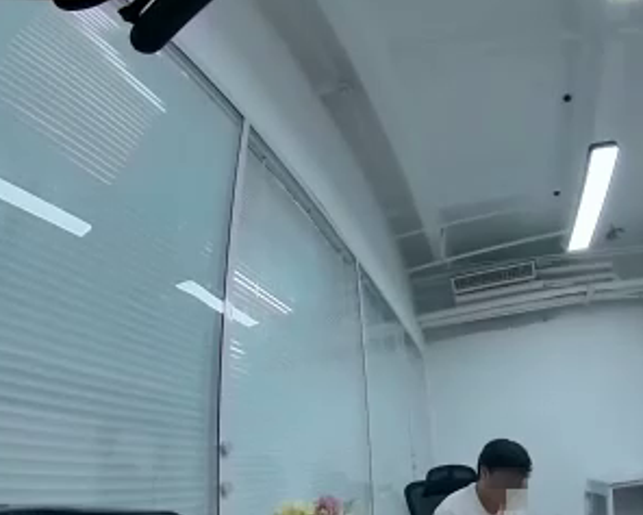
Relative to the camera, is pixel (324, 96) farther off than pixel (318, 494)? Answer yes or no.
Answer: Yes.
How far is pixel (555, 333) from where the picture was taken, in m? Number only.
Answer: 3.27
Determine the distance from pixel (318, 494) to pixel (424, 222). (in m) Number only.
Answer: 2.89
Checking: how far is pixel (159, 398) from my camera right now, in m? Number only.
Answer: 0.60
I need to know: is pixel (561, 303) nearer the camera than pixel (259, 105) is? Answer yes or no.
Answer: No.
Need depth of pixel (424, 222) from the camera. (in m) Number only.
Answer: 3.36
